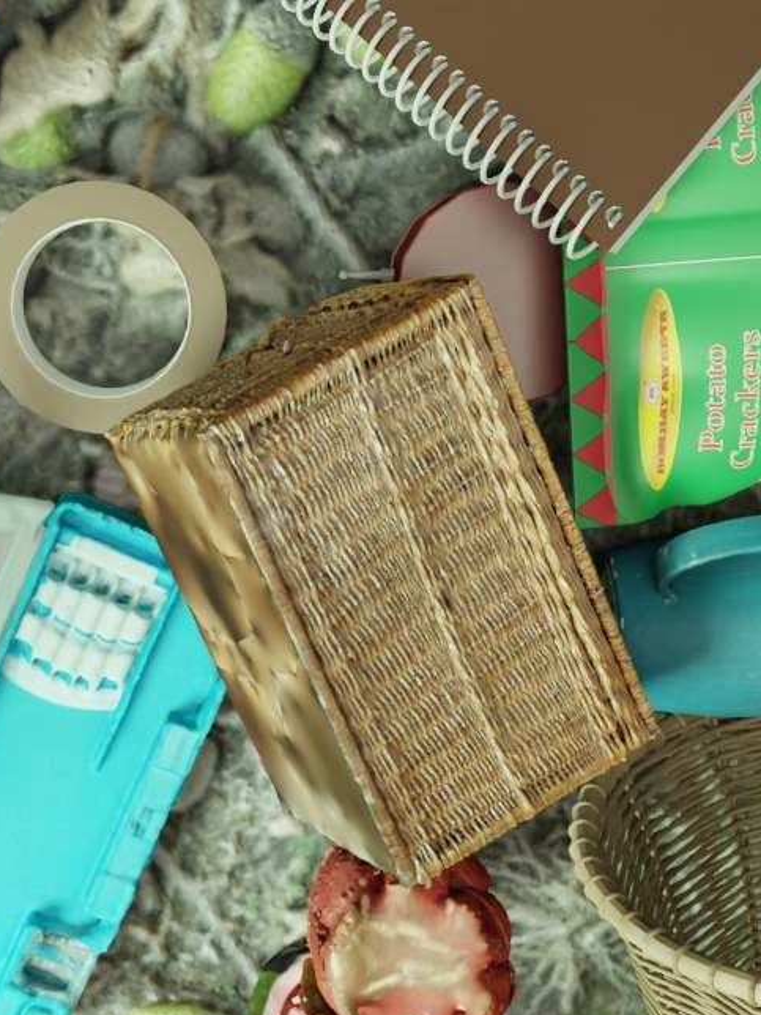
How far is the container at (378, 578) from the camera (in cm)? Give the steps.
Edge pixels: (281, 318), (517, 826)
Real span ≈ 20.5 cm
Span in the image = √((517 − 281)² + (826 − 318)²) = 560 px
Focal length ≈ 1450 px
Depth = focal length × real span / span in the image = 1450 × 20.5 / 560 = 53.1 cm
